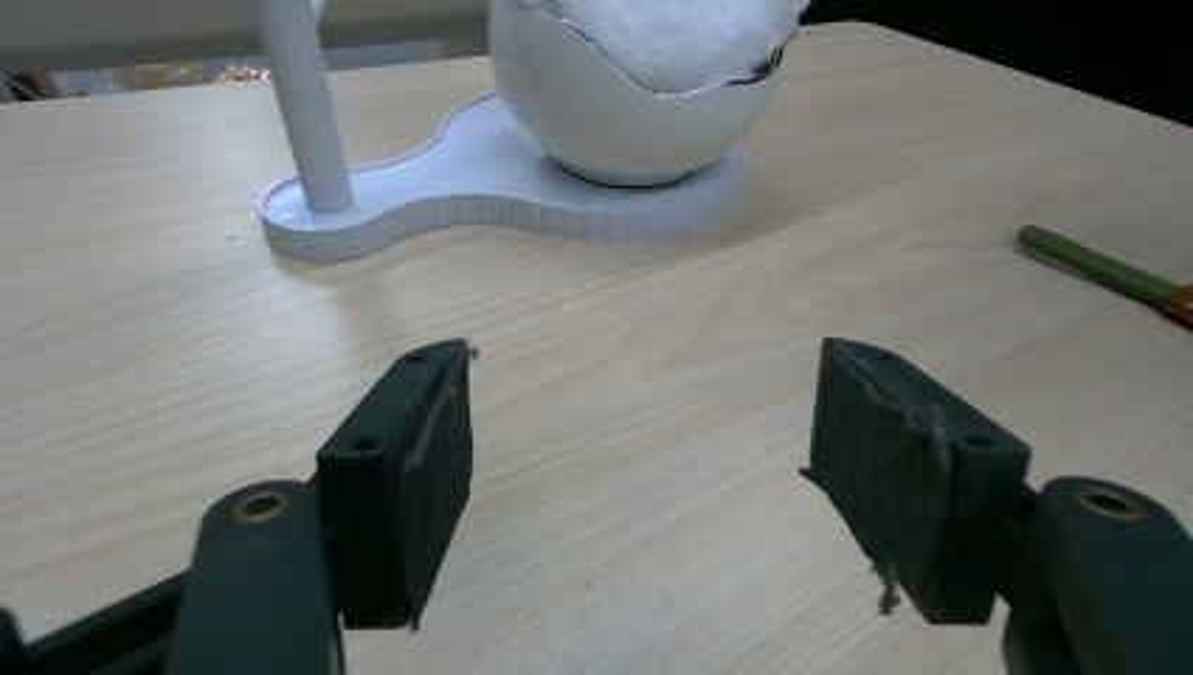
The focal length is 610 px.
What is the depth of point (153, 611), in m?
0.060
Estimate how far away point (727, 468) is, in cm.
19.0
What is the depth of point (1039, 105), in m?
0.480
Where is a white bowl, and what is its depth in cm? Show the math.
Location: (628, 133)
Endpoints: (497, 80), (752, 125)
Span in pixels = √((752 − 497)² + (125 − 80)²) = 259 px
Actual span ≈ 11.4 cm
Distance from the camera = focal length × actual span ÷ span in pixels = 610 × 11.4 ÷ 259 = 26.8 cm
